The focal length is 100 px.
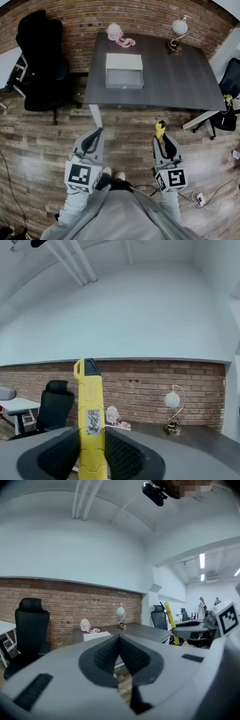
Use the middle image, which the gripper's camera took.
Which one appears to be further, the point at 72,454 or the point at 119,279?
the point at 119,279

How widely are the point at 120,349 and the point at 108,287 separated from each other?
40.55 inches

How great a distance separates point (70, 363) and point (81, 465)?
1.402m

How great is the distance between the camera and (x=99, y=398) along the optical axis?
0.341ft

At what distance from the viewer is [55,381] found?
3.657 ft

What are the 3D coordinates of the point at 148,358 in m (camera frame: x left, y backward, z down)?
(-0.286, -1.076, -0.016)

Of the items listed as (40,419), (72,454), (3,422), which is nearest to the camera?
(72,454)

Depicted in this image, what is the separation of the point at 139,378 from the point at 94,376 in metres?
1.060

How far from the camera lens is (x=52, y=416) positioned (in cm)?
91.3

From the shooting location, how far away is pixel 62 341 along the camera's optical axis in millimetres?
1282

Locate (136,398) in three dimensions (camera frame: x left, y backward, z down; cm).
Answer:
(-18.6, -107.1, 40.2)

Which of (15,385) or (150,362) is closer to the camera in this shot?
(150,362)

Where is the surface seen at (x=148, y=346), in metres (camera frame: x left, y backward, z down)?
(-0.283, -1.069, -0.132)

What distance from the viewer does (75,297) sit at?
1.472 m

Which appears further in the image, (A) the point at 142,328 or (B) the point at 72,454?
(A) the point at 142,328

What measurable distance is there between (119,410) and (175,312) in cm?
125.5

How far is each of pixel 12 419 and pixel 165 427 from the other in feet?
8.902

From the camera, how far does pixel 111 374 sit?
3.900 ft

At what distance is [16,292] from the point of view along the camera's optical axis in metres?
1.521

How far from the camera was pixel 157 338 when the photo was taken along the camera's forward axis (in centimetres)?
107.9

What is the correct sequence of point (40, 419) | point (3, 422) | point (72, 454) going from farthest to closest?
1. point (3, 422)
2. point (40, 419)
3. point (72, 454)

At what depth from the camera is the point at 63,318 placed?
55.01 inches

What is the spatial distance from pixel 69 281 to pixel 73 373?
1814mm
